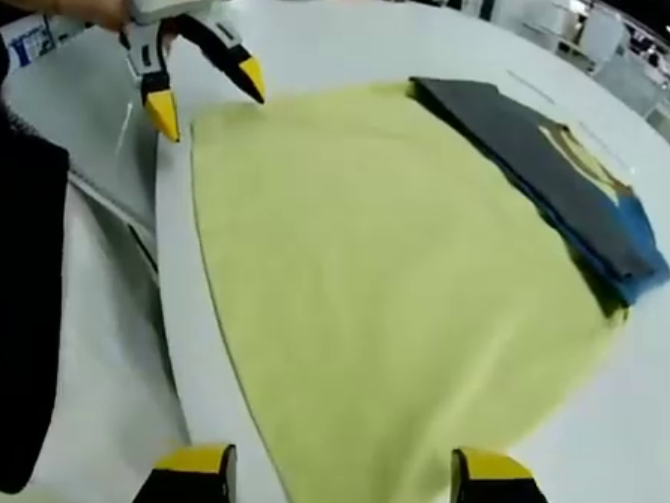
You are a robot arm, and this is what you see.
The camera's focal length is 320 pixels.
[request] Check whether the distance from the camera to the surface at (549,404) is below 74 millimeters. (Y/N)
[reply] N
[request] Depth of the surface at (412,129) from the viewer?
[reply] 271 millimeters
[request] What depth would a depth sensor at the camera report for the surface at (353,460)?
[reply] 112 millimeters
